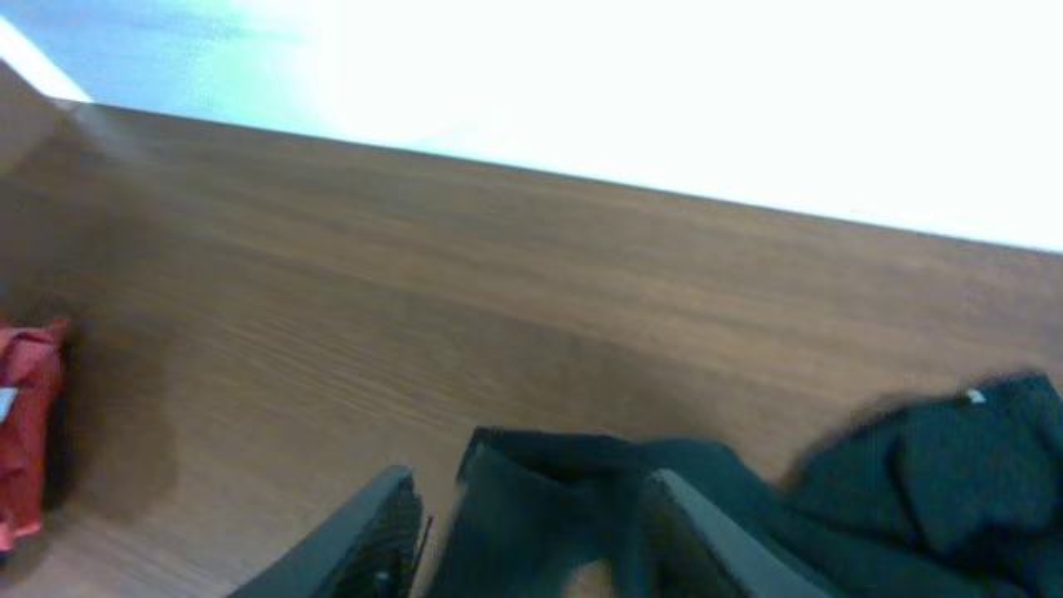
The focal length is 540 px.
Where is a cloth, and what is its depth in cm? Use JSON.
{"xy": [30, 367], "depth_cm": 42.8}
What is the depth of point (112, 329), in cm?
49.3
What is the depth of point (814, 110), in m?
0.34
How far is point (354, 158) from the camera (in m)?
0.55
